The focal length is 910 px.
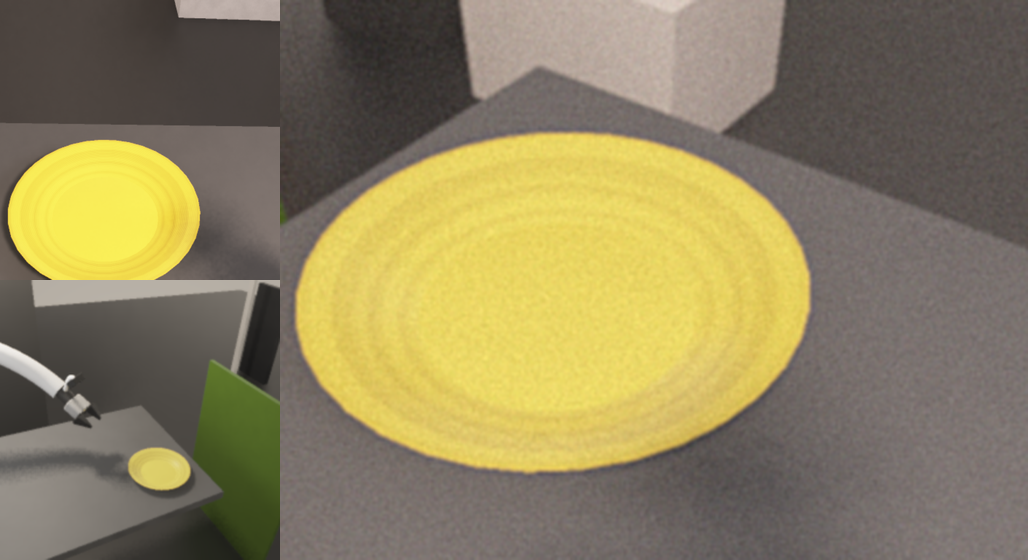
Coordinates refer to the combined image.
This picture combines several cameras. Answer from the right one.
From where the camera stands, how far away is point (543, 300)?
15.75 inches

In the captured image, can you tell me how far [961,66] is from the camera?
2056mm

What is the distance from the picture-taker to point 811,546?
311 mm

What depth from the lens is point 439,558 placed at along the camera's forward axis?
30.4cm

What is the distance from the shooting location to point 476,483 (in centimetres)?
32.9

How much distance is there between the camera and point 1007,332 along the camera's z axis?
39.6cm

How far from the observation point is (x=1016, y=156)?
1.795 meters

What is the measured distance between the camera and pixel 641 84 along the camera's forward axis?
5.407ft
